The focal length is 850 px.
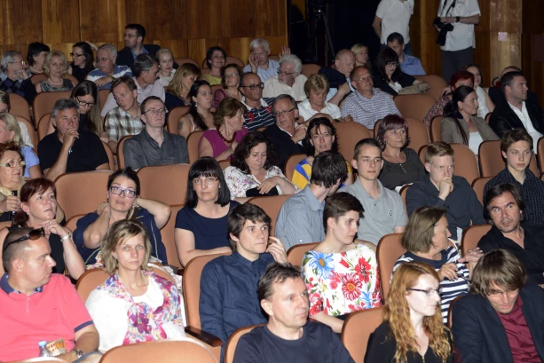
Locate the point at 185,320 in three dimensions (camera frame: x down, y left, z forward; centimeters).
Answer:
(61, 38, 373)

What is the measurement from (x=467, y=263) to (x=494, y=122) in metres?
2.83

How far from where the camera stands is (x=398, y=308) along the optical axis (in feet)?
9.86

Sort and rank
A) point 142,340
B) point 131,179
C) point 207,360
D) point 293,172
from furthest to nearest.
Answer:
point 293,172
point 131,179
point 142,340
point 207,360

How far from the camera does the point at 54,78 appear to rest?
7.45 metres

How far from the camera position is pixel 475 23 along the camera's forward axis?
9.28 m

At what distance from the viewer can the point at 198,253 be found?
161 inches

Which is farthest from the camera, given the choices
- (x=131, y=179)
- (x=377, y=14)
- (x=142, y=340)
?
(x=377, y=14)

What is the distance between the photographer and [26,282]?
10.5 ft

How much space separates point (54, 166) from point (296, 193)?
1.71m

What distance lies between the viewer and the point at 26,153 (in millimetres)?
5247

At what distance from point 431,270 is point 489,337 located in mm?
423

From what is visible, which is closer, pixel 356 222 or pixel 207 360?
pixel 207 360

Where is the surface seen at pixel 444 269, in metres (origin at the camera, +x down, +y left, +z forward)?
(0.38, -0.74, 3.68)

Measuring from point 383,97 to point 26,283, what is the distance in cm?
447

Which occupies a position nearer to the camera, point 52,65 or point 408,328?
point 408,328

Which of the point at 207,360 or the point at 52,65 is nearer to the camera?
the point at 207,360

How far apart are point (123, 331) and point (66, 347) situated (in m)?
0.23

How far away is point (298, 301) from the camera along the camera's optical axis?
284cm

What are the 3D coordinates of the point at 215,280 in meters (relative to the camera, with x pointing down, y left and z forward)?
(0.40, 0.23, 3.45)

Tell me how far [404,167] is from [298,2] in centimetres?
578

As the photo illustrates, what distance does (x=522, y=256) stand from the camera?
4.02 metres

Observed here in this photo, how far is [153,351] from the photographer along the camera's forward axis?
2.75m
